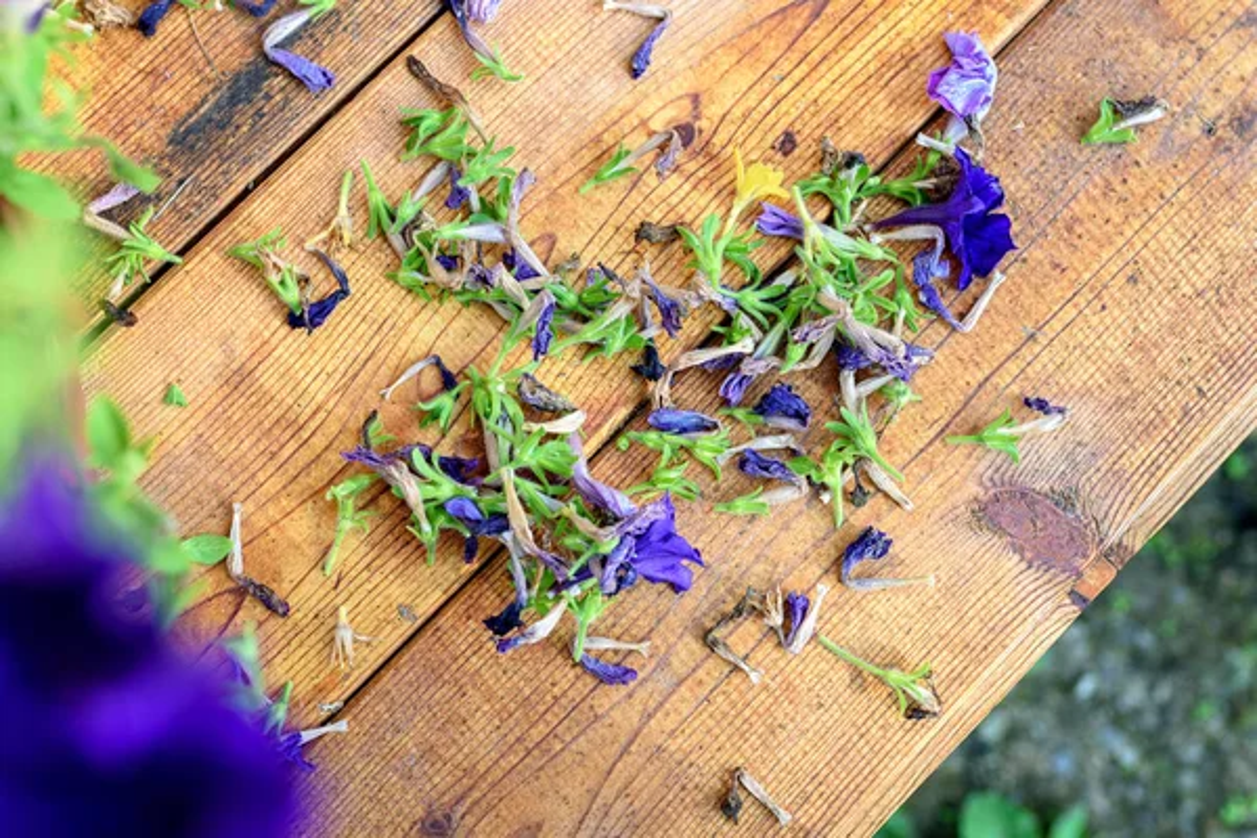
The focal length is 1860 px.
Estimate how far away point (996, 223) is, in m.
0.713
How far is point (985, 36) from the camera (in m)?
0.736
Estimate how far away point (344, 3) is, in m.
0.721
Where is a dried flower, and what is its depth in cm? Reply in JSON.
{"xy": [899, 684], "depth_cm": 71.7}
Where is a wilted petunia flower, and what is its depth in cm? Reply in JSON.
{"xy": [966, 221], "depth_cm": 71.2}
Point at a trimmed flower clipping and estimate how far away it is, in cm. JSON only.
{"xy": [964, 80], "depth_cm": 71.6}
